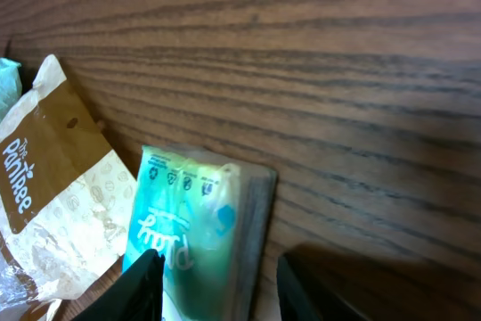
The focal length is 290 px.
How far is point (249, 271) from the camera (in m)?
0.105
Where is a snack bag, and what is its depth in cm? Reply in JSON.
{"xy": [55, 184], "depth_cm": 14.6}
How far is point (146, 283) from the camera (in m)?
0.075
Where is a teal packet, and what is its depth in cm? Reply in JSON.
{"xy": [204, 195], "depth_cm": 9.4}
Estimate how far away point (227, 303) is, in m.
0.098
